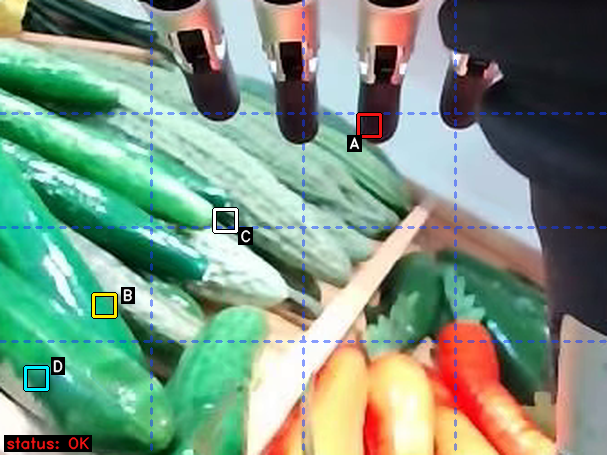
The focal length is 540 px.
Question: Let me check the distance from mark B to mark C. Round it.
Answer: 14 cm or so.

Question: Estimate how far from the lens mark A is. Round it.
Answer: Estimated at 19 cm.

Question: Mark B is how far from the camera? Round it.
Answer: It's roughly 22 cm from the lens.

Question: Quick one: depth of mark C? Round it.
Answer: I'd say 36 cm.

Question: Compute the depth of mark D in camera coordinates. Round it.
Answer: Its depth is about 17 cm.

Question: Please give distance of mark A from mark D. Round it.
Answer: Approximately 13 cm.

